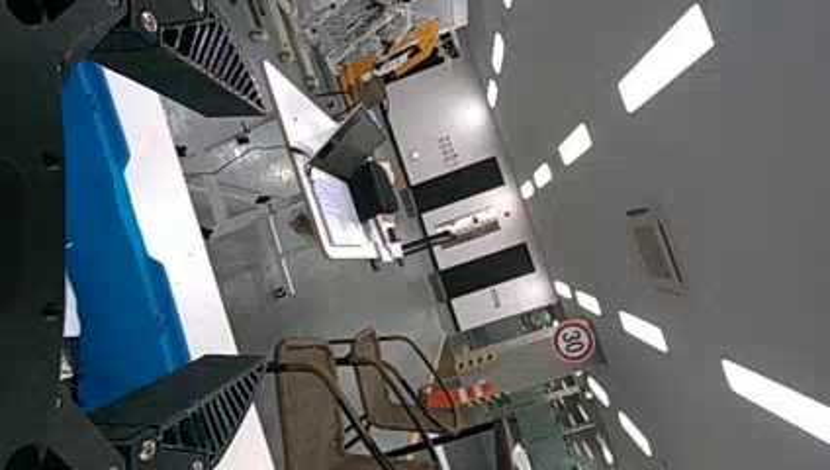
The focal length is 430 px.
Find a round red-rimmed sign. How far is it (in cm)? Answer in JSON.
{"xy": [574, 339], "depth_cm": 472.2}
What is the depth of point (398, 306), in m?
5.63
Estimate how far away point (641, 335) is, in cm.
527.3
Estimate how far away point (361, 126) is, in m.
1.29
